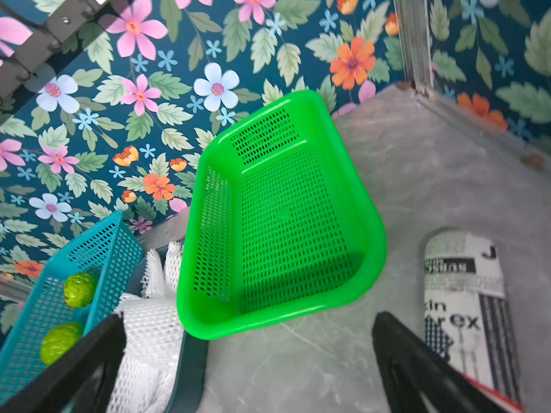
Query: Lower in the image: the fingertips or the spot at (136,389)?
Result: The spot at (136,389)
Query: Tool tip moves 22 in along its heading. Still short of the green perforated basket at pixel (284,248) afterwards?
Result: Nope
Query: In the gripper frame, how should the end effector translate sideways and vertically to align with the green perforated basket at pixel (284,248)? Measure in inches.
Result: Right 2.5 in; down 7.0 in
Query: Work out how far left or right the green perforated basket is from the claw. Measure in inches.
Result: Right 2.5 in
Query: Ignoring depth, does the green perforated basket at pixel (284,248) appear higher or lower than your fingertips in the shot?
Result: Higher
